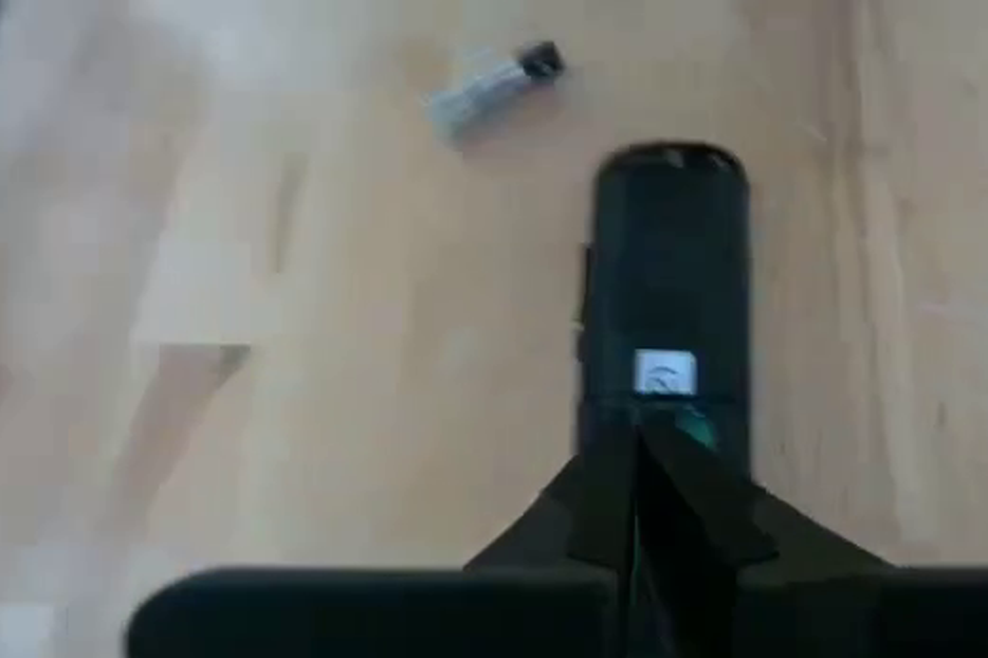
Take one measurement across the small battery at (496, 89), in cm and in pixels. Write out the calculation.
Real span ≈ 4.3 cm
Edge pixels: (433, 121), (561, 57)
Apparent span = sqrt((561 - 433)^2 + (121 - 57)^2) = 143 px
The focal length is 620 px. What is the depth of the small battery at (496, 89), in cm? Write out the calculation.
Distance from the camera = focal length * real span / apparent span = 620 * 4.3 / 143 = 18.6 cm
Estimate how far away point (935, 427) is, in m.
0.14
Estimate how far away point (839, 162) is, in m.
0.16
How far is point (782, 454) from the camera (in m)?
0.14
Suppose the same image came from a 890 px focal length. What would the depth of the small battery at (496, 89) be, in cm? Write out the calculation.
Distance from the camera = focal length * real span / apparent span = 890 * 4.3 / 143 = 26.8 cm
